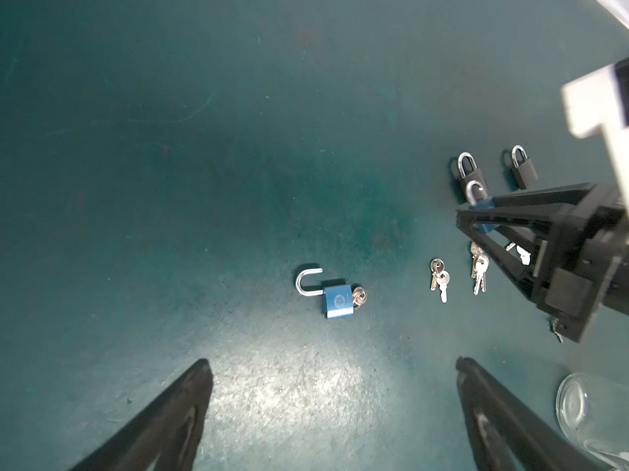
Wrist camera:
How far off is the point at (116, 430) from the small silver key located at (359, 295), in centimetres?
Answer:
19 cm.
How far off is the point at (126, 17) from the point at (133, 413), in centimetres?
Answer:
25 cm.
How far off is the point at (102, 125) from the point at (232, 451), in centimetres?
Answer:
23 cm.
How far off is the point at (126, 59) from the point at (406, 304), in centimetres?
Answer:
29 cm.
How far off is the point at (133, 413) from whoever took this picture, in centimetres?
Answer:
18 cm.
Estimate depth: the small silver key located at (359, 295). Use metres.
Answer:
0.23 m.
